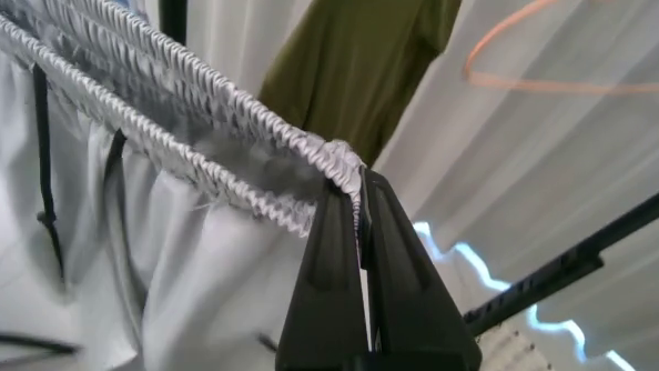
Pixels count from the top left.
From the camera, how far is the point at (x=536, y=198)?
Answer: 110.7 cm.
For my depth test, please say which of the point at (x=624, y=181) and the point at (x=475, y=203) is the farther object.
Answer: The point at (x=475, y=203).
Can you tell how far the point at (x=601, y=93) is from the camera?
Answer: 88.6 cm.
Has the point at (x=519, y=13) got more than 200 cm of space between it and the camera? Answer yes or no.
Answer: No.
